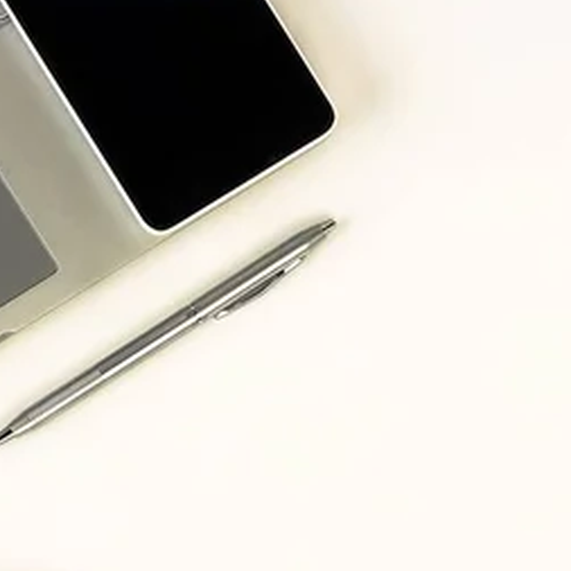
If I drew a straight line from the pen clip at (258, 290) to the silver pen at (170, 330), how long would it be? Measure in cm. About 3.1 centimeters.
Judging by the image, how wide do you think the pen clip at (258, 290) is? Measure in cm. About 0.4 centimeters.
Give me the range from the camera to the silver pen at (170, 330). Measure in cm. About 66.1 centimeters.
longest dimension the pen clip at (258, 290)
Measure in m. About 0.033 meters.
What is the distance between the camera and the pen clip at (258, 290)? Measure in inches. About 26.2 inches.
